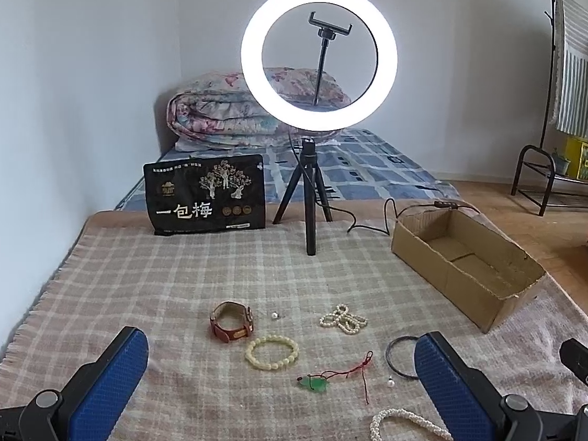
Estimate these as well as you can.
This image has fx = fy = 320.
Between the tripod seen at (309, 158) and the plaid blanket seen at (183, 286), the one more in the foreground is the plaid blanket.
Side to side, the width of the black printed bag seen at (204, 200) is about 15cm.
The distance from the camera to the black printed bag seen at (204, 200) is 61cm.
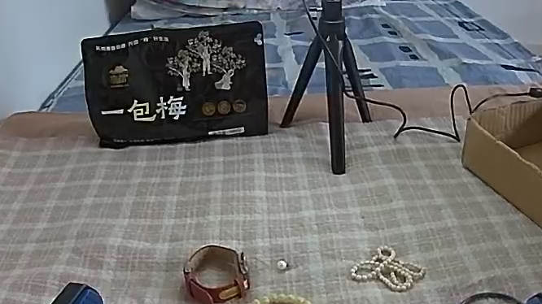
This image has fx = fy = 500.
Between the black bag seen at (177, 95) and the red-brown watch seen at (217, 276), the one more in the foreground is the red-brown watch.
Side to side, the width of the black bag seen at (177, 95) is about 14cm.
